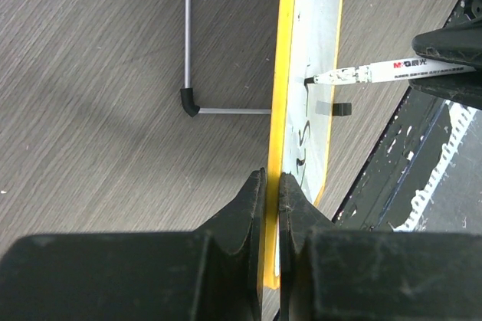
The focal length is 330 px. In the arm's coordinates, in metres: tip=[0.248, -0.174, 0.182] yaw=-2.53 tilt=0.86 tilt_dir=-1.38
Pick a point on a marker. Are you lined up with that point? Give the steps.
Marker: at (410, 68)
Where the gripper would land if lowered vertically: (192, 141)
Offset right in the picture ≈ 0.066 m
Offset up in the picture ≈ 0.050 m
Picture right, in the arm's axes = (cos(yaw), sin(yaw)) = (cos(-2.53), sin(-2.53)) = (-0.819, -0.574)
Picture up, in the arm's axes = (-sin(yaw), cos(yaw)) = (0.574, -0.819)
Move = offset right × picture right + offset up × picture up = 0.066 × (-0.819, -0.574) + 0.050 × (0.574, -0.819) = (-0.025, -0.079) m
Goal = tip + move = (0.248, -0.174) + (-0.025, -0.079) = (0.223, -0.253) m
Length of the move = √((-0.025)² + (-0.079)²) = 0.083 m
Lined up (within 0.02 m)? 0.083 ≥ 0.02, so no
